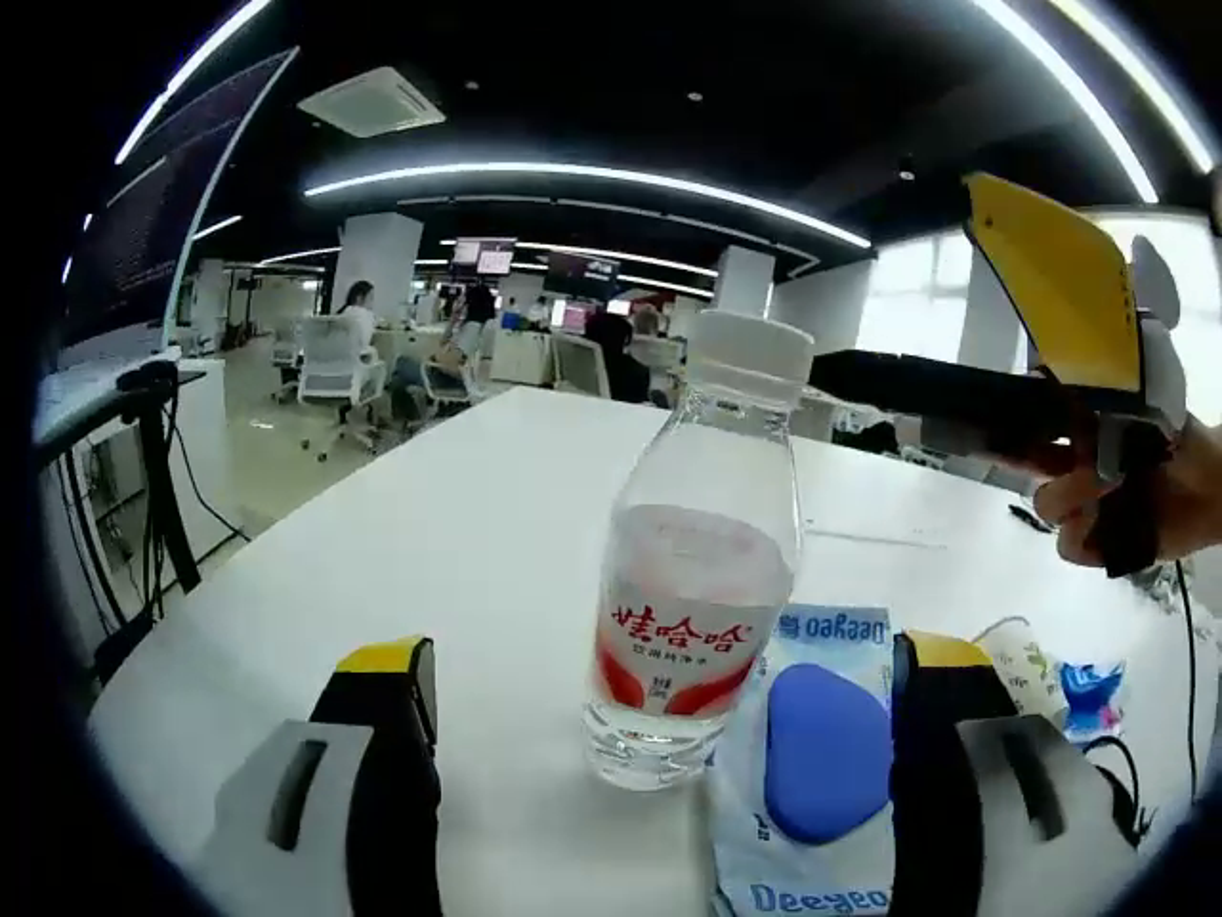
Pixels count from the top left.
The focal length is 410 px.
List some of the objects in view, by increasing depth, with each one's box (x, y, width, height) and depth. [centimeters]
- clear plastic water bottle: [584, 311, 229, 478]; 9.4 cm
- blue oval object: [766, 663, 128, 181]; 14.2 cm
- white office chair: [298, 315, 90, 145]; 186.6 cm
- white office chair: [552, 332, 59, 67]; 201.2 cm
- black computer monitor: [544, 252, 75, 52]; 296.9 cm

